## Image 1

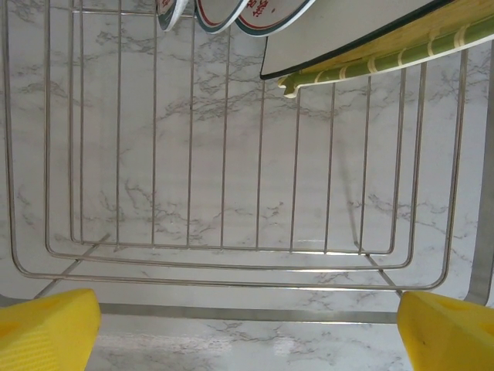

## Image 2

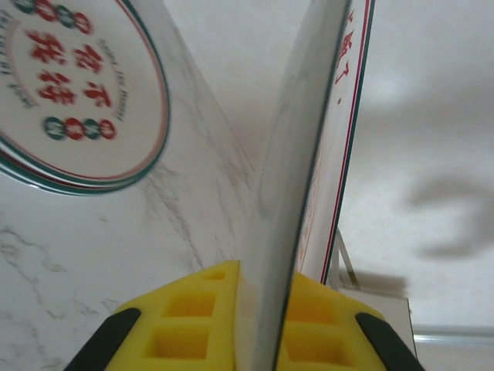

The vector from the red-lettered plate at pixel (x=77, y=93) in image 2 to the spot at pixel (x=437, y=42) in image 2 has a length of 0.389m.
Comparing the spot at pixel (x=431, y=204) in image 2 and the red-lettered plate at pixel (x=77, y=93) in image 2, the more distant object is the spot at pixel (x=431, y=204) in image 2.
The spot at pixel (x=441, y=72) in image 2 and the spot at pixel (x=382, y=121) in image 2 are 0.093m apart.
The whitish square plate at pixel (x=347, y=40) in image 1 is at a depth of 0.172m.
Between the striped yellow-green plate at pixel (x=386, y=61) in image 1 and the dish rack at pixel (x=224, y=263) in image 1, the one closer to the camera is the striped yellow-green plate.
